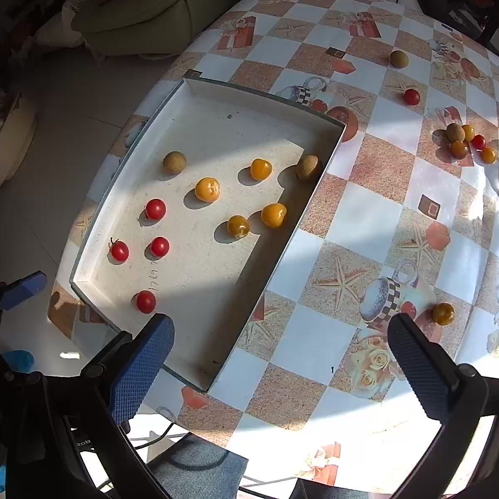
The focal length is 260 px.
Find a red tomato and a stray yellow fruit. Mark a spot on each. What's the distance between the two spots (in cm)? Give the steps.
Red tomato: pixel (156, 208), depth ≈ 23.9 cm
Stray yellow fruit: pixel (273, 213), depth ≈ 22.8 cm
Offset in the image plane ≈ 12.2 cm
Depth offset = 23.9 - 22.8 = 1.1 cm
Distance = √(offset in the image plane² + depth offset²) = √(12.2² + 1.1²) = 12.2 cm
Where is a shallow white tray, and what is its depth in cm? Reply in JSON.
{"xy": [211, 279], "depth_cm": 24.3}
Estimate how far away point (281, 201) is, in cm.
25.0
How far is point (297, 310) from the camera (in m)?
0.236
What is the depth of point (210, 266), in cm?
24.5
